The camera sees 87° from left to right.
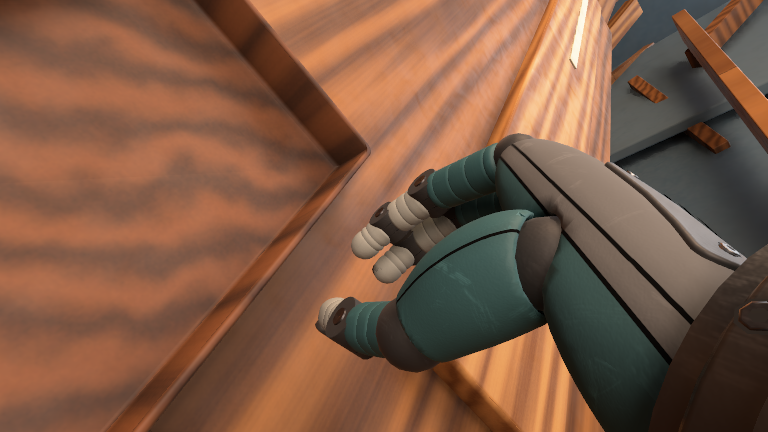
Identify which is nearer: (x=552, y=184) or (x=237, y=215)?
(x=552, y=184)

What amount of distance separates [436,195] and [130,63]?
207mm

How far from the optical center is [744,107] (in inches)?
43.08

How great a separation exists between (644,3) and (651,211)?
136.85 inches

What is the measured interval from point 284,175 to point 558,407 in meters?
0.333

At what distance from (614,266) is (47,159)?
238mm

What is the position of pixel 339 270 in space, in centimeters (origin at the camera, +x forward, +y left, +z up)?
(29.7, 3.3, -4.0)

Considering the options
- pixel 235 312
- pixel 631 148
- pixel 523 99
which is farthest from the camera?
pixel 631 148

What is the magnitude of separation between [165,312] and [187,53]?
16.5 centimetres

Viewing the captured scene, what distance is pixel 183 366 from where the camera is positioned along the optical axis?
0.177 metres

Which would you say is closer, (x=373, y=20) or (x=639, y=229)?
(x=639, y=229)

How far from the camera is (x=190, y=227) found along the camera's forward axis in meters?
0.229

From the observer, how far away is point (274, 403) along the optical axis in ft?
0.767

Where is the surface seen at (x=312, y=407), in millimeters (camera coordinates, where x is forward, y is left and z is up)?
(249, 44, -118)

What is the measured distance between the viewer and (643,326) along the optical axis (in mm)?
53

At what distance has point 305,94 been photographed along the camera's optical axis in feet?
0.956

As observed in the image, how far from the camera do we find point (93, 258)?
193 mm

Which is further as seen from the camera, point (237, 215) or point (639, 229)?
point (237, 215)

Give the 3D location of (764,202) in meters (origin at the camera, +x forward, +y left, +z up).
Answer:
(1.152, -1.082, 0.038)

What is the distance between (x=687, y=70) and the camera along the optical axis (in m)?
1.772

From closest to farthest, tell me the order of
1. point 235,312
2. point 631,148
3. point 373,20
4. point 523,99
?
point 235,312, point 373,20, point 523,99, point 631,148

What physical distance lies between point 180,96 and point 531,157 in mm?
230

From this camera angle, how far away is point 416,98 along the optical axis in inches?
17.54
